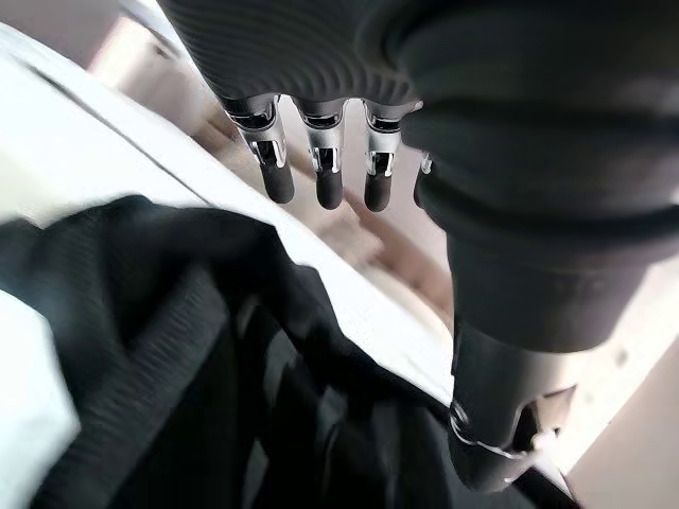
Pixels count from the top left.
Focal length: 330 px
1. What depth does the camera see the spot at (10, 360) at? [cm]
10.3 cm
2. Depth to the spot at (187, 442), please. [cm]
10.9 cm
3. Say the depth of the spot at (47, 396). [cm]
10.1 cm
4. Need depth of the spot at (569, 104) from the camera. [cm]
4.0 cm
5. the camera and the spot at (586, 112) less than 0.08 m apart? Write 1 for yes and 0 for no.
1
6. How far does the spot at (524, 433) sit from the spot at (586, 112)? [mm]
62 mm
